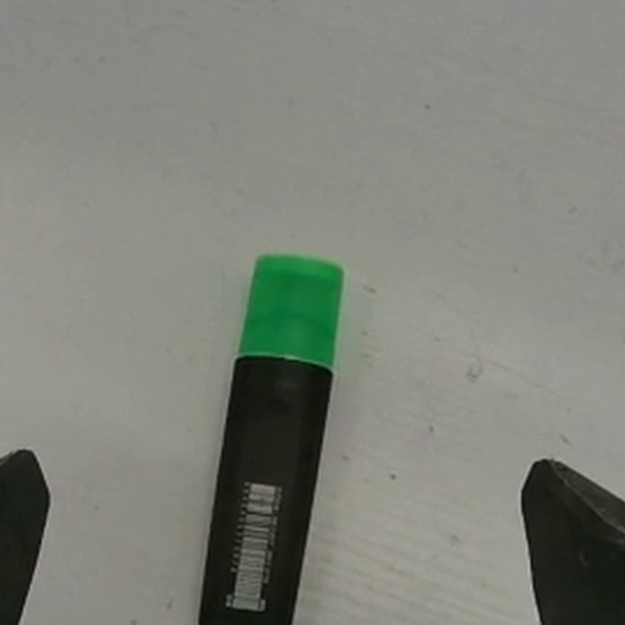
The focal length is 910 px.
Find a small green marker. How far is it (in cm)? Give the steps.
Location: (289, 335)
Edge pixels: (225, 438), (319, 452)
Span in the image = √((319 - 225)² + (452 - 438)²) = 95 px
Physical span ≈ 2.5 cm
Distance = focal length × physical span / span in the image = 910 × 2.5 / 95 = 23.9 cm
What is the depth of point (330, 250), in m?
0.275
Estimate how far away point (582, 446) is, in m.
0.253
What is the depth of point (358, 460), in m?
0.253
